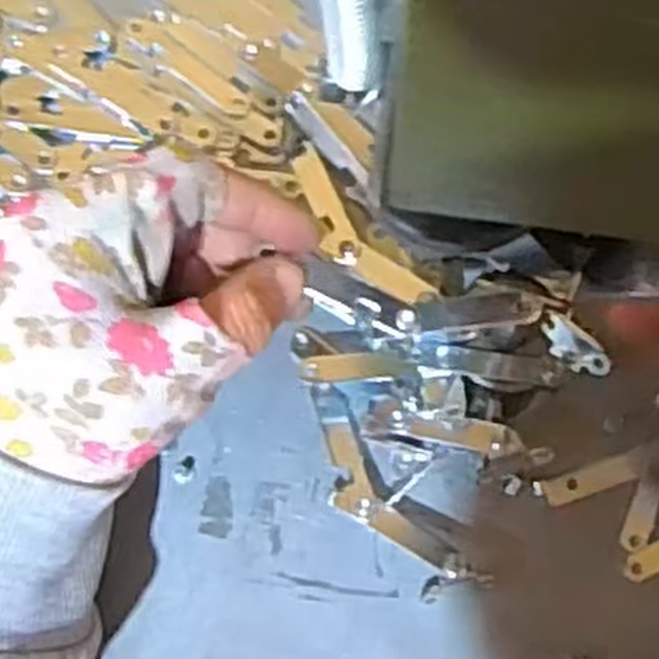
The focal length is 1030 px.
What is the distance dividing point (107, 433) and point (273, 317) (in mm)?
58

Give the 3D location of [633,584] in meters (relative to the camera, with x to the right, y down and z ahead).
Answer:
(0.106, 0.089, 0.344)

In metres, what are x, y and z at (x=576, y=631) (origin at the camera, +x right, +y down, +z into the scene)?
(0.085, 0.104, 0.339)

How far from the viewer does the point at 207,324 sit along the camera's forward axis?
0.930 ft

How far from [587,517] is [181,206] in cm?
17.4

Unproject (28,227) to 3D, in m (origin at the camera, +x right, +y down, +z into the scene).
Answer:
(-0.077, -0.025, 0.278)

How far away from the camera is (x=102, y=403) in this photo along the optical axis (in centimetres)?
27.3

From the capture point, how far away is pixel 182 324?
0.926ft

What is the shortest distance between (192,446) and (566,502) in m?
0.13

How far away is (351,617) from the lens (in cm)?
35.0

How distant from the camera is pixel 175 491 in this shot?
1.183 feet

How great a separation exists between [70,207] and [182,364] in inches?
1.94

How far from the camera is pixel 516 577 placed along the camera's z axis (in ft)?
1.14

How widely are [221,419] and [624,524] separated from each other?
0.483ft

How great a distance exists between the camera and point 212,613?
13.76 inches

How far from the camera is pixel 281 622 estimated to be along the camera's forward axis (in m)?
0.35

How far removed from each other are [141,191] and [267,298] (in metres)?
0.04

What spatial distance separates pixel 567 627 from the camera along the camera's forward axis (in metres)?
0.34
